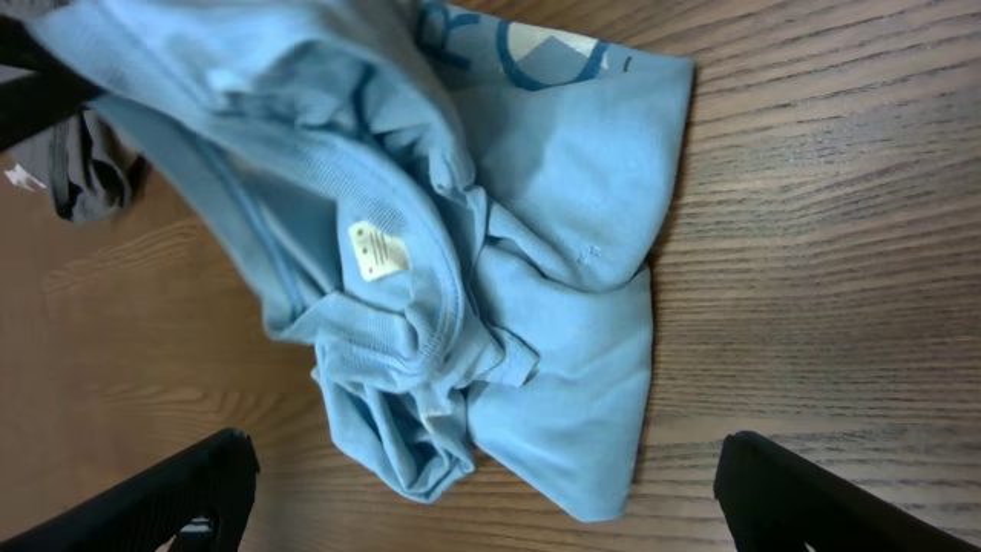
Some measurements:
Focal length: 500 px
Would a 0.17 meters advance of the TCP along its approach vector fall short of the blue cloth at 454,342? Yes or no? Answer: no
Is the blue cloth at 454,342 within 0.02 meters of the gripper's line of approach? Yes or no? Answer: no
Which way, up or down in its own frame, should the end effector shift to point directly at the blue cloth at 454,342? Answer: down
